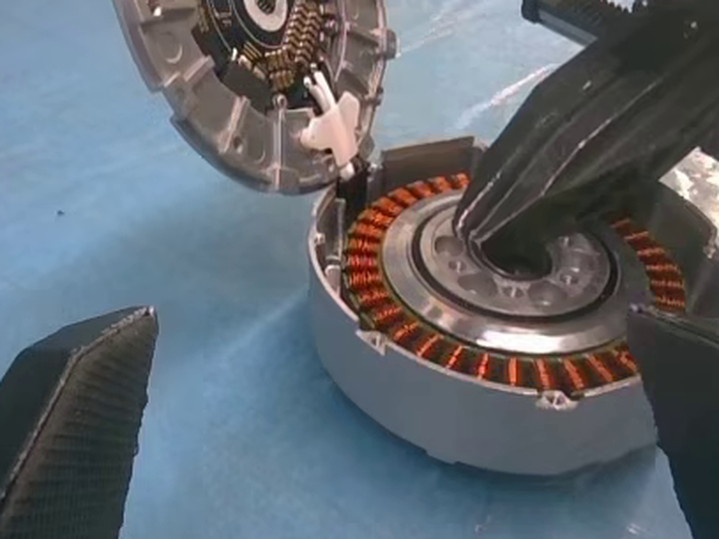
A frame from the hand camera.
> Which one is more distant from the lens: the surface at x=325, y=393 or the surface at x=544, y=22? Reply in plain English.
For the surface at x=325, y=393 versus the surface at x=544, y=22, the deeper object is the surface at x=544, y=22.
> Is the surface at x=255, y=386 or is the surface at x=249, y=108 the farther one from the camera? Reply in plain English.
Given the surface at x=255, y=386 and the surface at x=249, y=108, the farther one from the lens is the surface at x=255, y=386.
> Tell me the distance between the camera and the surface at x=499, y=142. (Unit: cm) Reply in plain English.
From the look of it, the surface at x=499, y=142 is 15.5cm from the camera.
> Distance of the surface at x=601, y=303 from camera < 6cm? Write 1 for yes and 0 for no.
0
